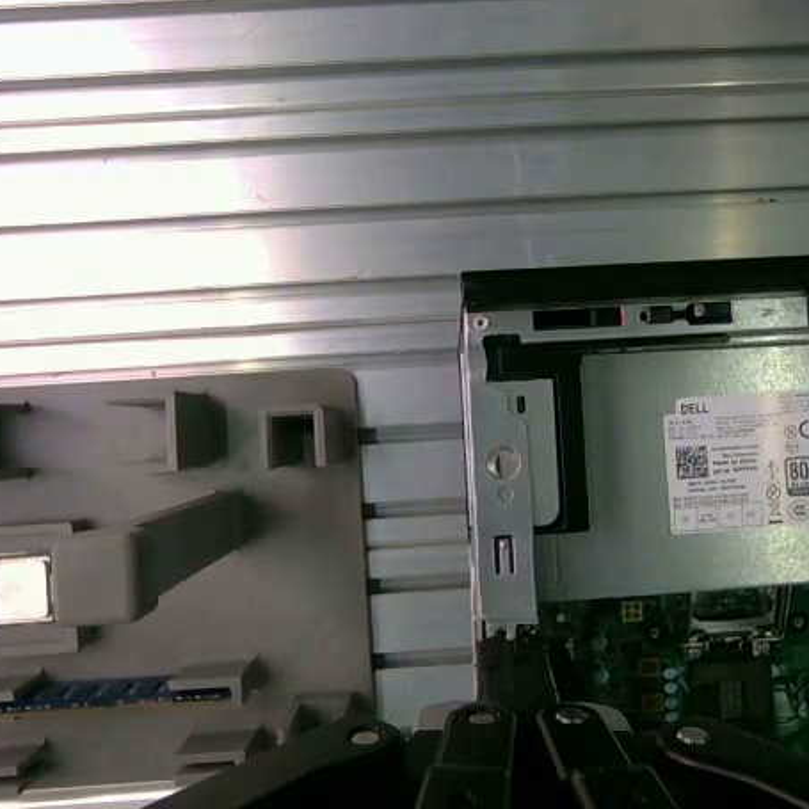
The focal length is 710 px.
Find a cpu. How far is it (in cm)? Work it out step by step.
Location: (20, 589)
Opposite edges: (20, 555), (20, 624)
Apparent size = 624 − 555 = 69 px
Physical size ≈ 3.5 cm
Depth = focal length × physical size / apparent size = 710 × 3.5 / 69 = 36.0 cm
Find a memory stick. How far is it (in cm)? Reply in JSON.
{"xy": [82, 692], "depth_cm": 34.8}
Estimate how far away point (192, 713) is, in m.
0.363
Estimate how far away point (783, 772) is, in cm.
9.3
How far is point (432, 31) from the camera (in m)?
0.386
